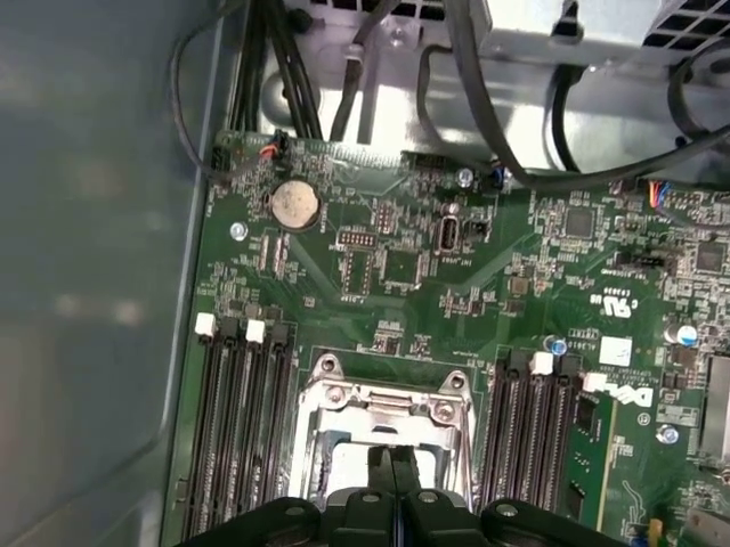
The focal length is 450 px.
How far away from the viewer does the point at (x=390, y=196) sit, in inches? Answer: approx. 8 inches
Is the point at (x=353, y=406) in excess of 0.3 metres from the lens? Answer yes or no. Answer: no
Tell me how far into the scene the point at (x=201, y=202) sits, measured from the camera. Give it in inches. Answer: approx. 8 inches
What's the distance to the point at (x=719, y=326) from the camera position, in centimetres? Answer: approx. 19 centimetres
